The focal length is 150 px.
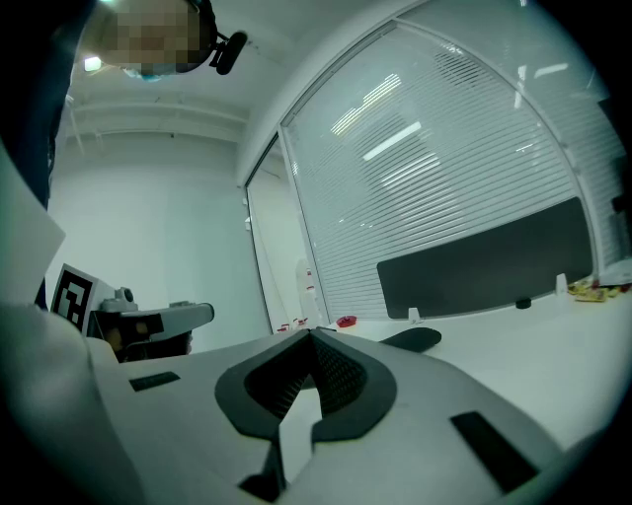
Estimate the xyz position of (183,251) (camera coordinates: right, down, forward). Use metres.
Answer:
(-1.211, -0.021, 1.124)

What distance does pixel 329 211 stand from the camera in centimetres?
80.1

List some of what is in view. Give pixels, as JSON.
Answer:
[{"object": "mat", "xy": [414, 339]}]

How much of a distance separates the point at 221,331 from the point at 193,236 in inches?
37.63

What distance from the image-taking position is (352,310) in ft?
2.395

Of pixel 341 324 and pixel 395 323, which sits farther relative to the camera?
pixel 341 324

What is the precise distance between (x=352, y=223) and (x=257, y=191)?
1.976 meters

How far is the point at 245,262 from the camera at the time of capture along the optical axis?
1.511 m

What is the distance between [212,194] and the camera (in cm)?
145.4

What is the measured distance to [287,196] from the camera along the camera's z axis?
8.419 ft

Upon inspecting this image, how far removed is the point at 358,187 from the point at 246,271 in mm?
1349

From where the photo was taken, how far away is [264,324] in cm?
144.7

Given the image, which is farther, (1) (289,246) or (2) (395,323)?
(1) (289,246)

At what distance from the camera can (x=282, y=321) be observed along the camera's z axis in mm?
1833

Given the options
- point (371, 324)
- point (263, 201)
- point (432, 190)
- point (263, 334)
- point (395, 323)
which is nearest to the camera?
point (432, 190)

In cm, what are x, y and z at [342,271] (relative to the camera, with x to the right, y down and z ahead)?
(15.1, 9.7, 76.5)

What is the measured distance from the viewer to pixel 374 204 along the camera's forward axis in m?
0.609

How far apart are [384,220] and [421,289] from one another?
12.17 inches
